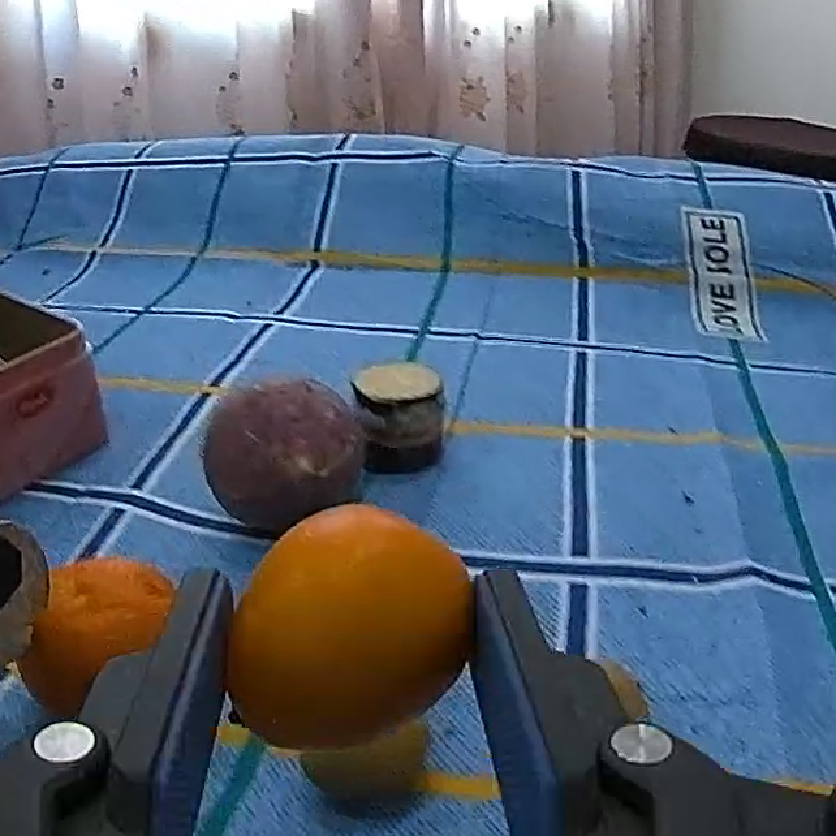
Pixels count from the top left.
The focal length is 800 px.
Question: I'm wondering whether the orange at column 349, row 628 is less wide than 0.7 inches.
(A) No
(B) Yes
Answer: (A)

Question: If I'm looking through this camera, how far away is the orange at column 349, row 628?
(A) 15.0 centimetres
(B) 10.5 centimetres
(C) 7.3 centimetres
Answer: (B)

